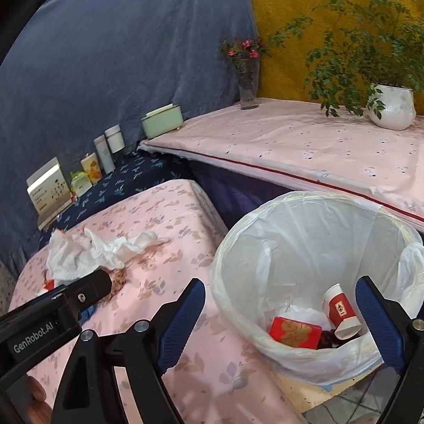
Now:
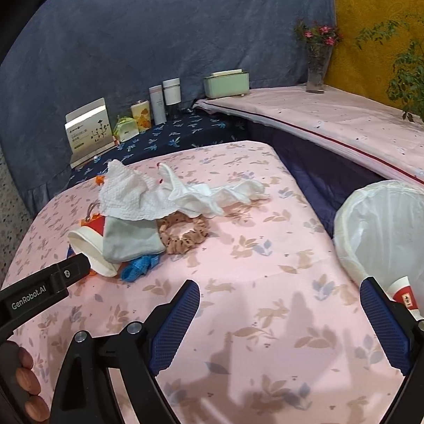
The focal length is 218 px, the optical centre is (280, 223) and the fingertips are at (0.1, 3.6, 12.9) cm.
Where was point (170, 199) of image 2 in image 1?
[95, 257]
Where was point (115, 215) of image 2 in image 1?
[59, 278]
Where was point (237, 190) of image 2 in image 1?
[136, 242]
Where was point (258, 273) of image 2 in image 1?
[153, 310]
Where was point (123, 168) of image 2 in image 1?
[60, 237]
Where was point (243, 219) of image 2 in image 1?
[150, 263]
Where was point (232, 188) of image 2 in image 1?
[132, 241]
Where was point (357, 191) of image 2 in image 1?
[245, 216]
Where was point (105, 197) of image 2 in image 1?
[50, 264]
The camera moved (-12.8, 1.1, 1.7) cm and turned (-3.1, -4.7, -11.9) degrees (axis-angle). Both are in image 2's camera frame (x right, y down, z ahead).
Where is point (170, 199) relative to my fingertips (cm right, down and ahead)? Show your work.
In image 1: (95, 257)
Lens distortion: too large to triangulate
Estimated depth: about 24.0 cm
Right of the camera: about -13.4 cm
Down from the camera: about -2.9 cm
From the fingertips = (right, down, depth) - fingertips = (-13.4, -2.9, 24.0) - (0.1, 3.6, 12.9) = (-13.5, -6.5, 11.1) cm
Between the fingers? no
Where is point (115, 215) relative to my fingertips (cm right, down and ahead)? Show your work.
In image 1: (59, 278)
Lens distortion: too large to triangulate
Estimated depth: about 18.8 cm
Right of the camera: about -18.1 cm
Down from the camera: about -0.9 cm
From the fingertips = (right, down, depth) - fingertips = (-18.1, -0.9, 18.8) - (0.1, 3.6, 12.9) = (-18.2, -4.5, 5.9) cm
Between the fingers? no
